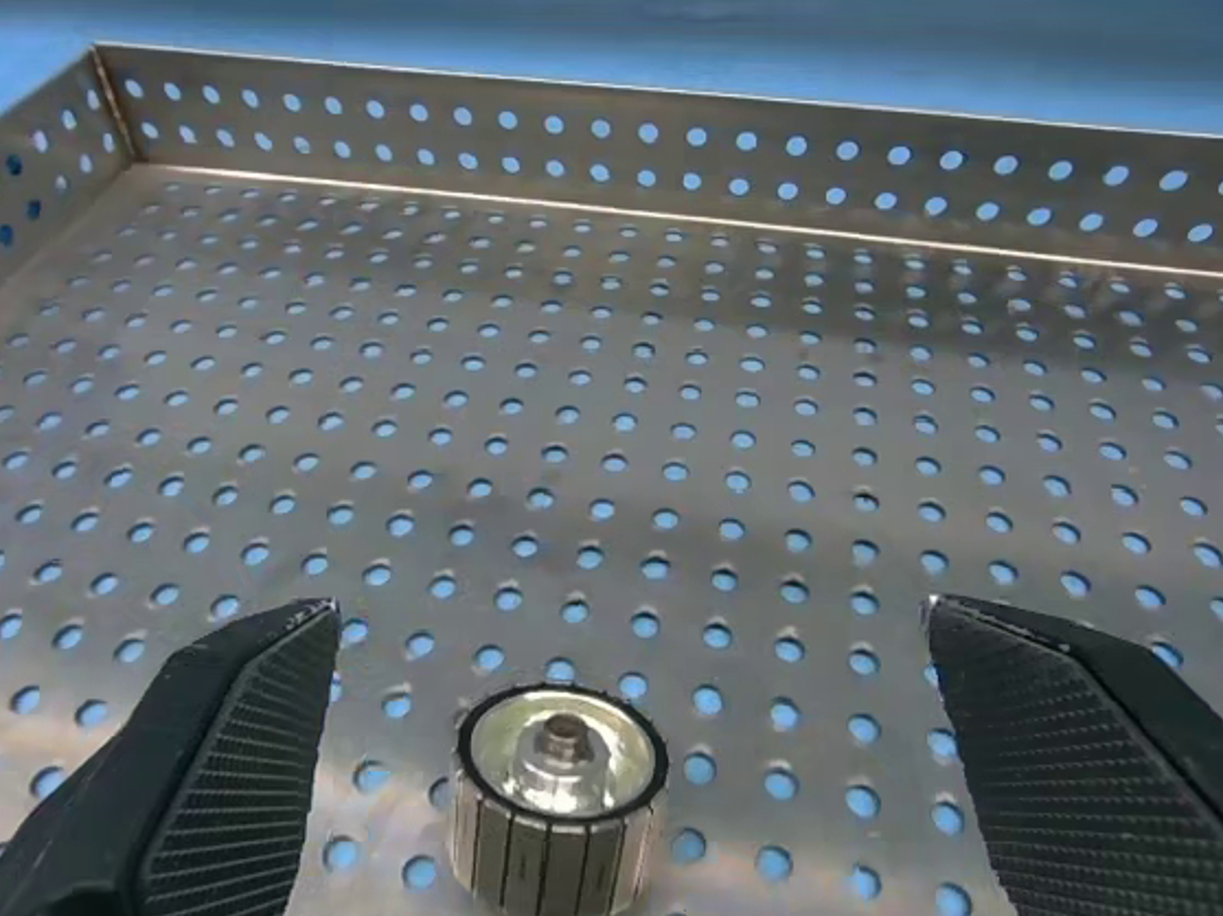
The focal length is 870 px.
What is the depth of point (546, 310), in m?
0.28
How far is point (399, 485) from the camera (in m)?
0.23
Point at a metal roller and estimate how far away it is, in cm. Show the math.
Position in the image: (559, 768)
Edge pixels: (454, 799), (662, 810)
Apparent span = sqrt((662 - 454)^2 + (810 - 799)^2) = 208 px
Real span ≈ 3.5 cm
Distance = focal length * real span / apparent span = 870 * 3.5 / 208 = 14.6 cm
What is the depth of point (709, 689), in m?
0.19
